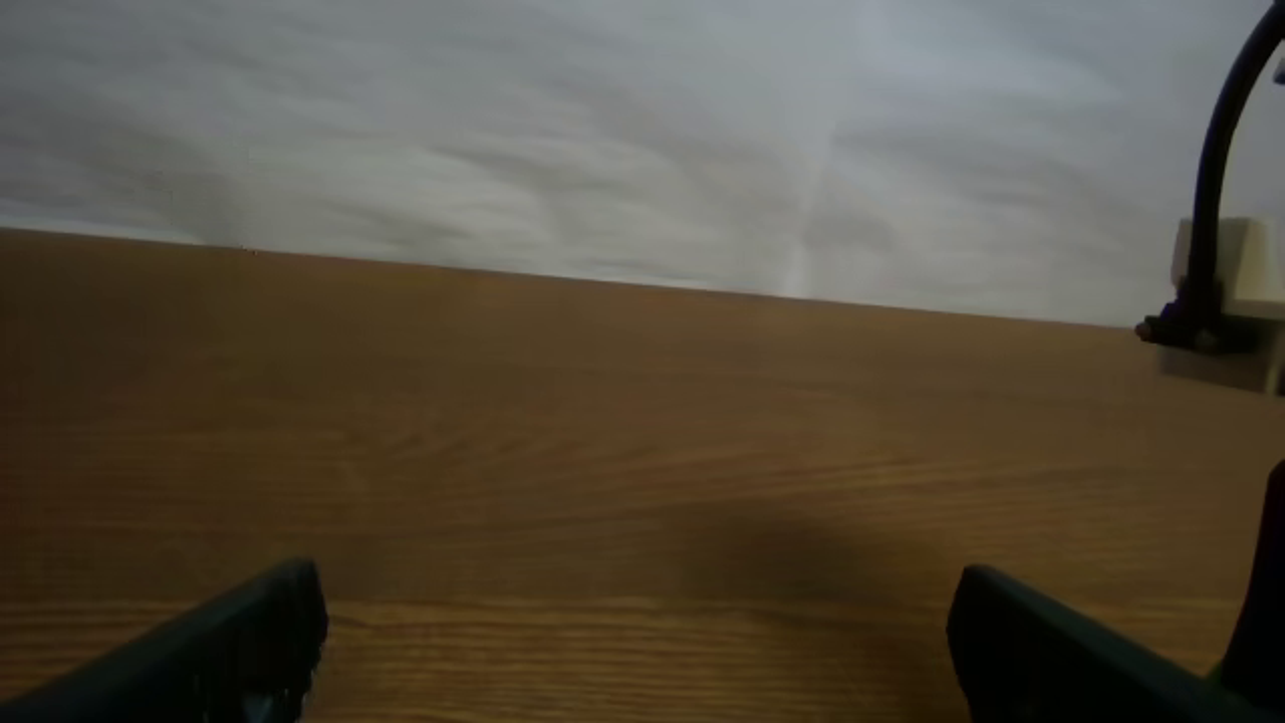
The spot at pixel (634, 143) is 14 centimeters above the work surface.
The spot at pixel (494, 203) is 7 centimeters above the work surface.
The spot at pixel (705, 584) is 0 centimeters above the work surface.
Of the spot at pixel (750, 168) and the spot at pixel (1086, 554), the spot at pixel (1086, 554) is lower.
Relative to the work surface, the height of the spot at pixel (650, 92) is 18 centimeters.
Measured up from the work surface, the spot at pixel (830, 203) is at 10 centimeters.
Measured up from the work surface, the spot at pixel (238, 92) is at 14 centimeters.
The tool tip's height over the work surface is 18 centimeters.
